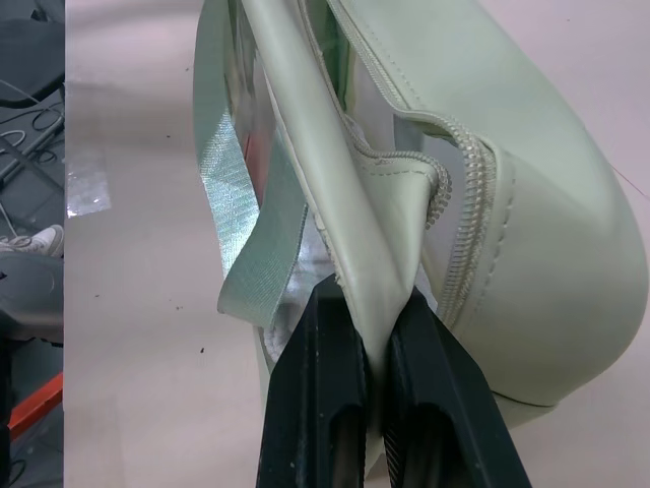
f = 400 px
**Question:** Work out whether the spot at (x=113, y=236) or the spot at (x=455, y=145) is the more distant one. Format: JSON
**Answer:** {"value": "spot at (x=113, y=236)"}

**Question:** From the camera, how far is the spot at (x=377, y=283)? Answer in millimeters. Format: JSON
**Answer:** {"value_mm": 66}

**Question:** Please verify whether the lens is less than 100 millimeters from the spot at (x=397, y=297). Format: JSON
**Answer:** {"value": true}

